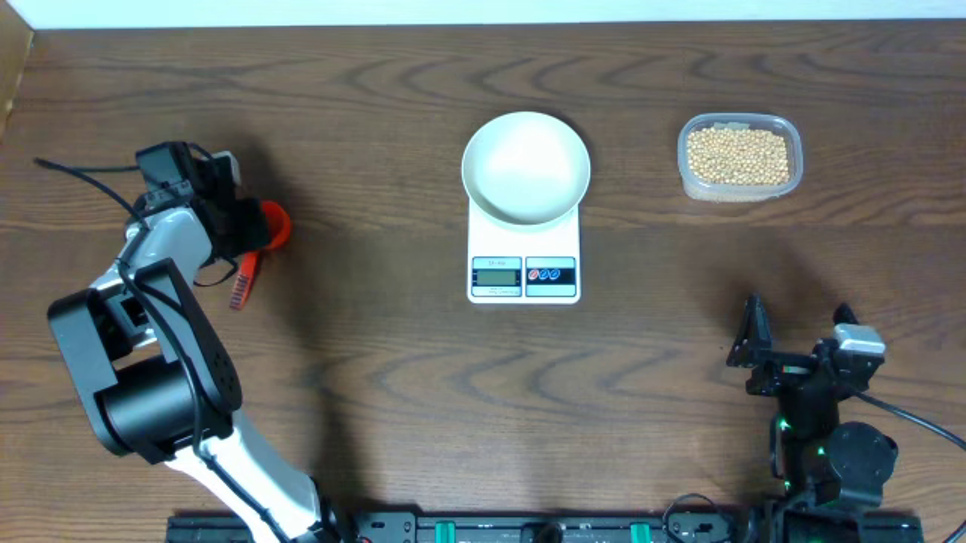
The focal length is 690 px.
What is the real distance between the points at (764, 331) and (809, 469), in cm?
14.3
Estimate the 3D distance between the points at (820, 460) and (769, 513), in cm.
9.7
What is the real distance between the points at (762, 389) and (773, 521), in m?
0.136
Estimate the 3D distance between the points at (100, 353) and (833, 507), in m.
0.612
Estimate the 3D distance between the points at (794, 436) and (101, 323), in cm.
63.3
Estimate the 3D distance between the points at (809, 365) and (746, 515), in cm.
17.0
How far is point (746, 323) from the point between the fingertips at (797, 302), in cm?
6.3
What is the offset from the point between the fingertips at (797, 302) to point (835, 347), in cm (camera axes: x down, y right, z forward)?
5.0, 4.2, 0.3
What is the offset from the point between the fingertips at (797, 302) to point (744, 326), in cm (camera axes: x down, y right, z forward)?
2.6, -6.0, -0.6
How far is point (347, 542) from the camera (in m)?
0.738
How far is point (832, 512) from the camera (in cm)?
62.4
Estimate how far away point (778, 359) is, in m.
0.684
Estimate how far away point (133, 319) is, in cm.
53.2
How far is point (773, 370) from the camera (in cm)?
68.2
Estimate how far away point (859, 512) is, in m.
0.601
